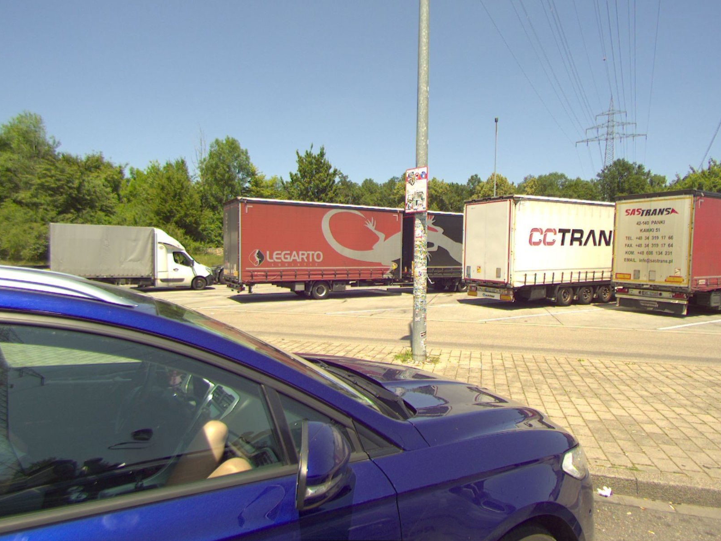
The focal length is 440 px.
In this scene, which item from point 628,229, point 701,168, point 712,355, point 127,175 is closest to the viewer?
point 712,355

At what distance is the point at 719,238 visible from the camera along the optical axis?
15308mm

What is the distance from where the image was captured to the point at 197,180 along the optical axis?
4764cm

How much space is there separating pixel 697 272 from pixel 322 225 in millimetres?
13630

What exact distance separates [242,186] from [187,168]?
306 inches

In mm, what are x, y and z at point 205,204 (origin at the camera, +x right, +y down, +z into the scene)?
(-15929, -6492, 45721)

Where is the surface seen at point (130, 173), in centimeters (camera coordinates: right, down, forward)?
(-2302, -927, 4454)

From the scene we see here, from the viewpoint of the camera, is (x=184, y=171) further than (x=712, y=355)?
Yes

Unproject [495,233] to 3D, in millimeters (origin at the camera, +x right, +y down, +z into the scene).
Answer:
(4954, -1294, 16248)

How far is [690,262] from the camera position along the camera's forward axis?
14.4 metres

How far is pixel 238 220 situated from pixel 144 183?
29.2 metres

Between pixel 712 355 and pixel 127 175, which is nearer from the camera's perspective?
pixel 712 355

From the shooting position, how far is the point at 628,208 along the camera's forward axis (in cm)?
1575

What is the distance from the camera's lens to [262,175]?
150 feet

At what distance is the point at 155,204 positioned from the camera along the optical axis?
36695 millimetres

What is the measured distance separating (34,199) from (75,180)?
11.6ft

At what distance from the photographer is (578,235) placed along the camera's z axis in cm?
1772

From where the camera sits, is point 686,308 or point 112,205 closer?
point 686,308

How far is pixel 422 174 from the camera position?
642 centimetres

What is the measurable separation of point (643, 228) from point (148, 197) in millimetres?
39146

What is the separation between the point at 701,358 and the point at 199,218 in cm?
3682

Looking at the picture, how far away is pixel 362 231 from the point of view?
20.1 meters

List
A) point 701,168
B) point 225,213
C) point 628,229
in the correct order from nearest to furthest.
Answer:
point 628,229, point 225,213, point 701,168
